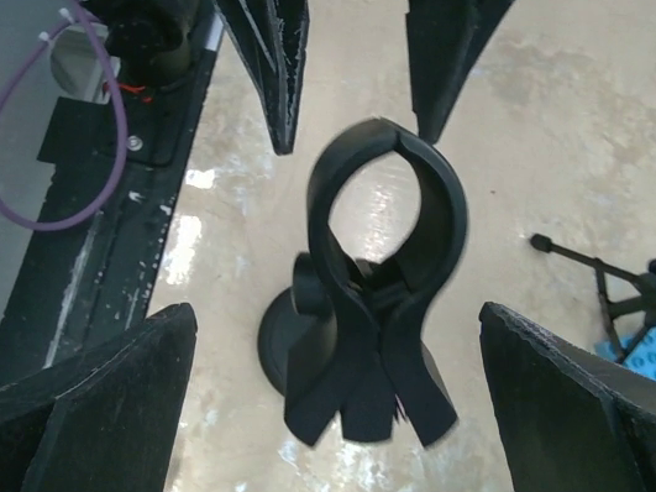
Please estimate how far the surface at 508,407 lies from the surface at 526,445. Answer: 0.011m
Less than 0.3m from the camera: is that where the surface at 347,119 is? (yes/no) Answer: no
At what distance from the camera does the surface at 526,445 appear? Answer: 0.112m
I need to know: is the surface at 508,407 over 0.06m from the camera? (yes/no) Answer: yes
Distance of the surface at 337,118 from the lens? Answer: 0.526m
